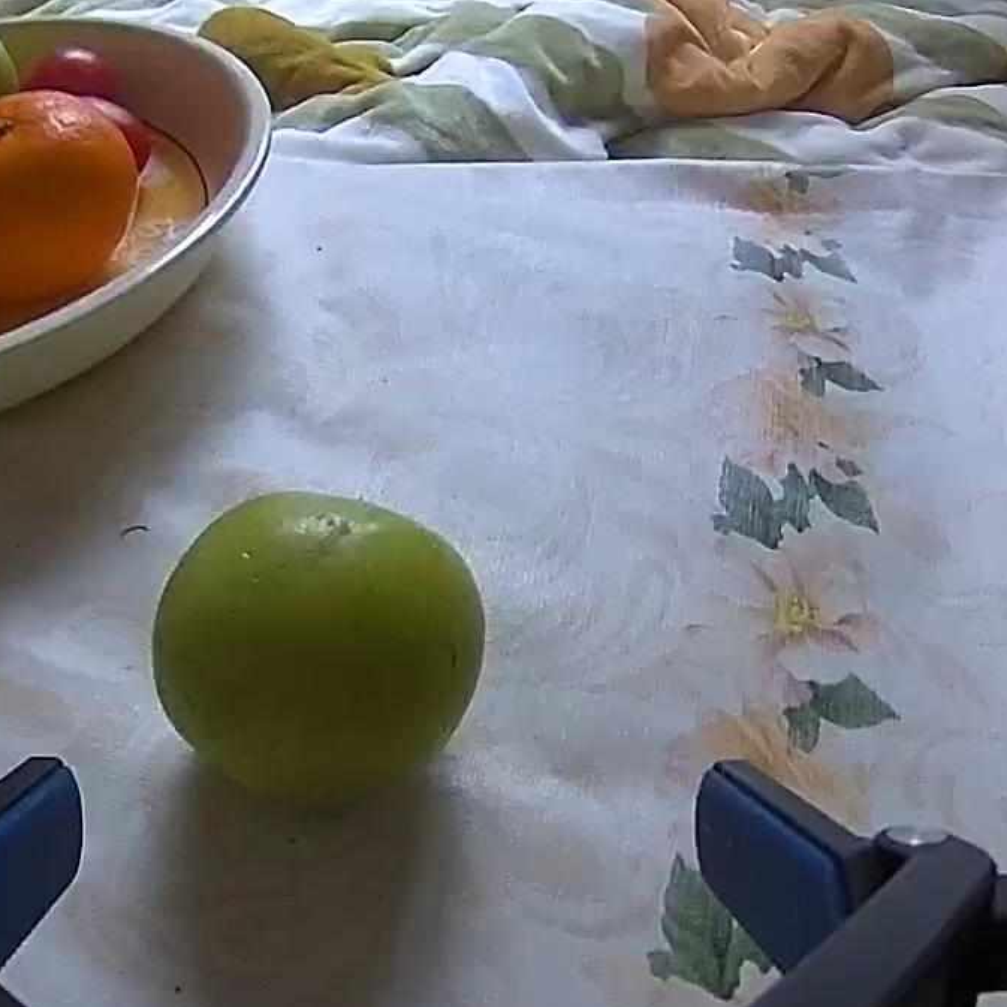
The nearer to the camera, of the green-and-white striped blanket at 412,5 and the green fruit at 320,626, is the green fruit.
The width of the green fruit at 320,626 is 2.0 inches.
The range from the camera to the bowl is 12.4 inches.
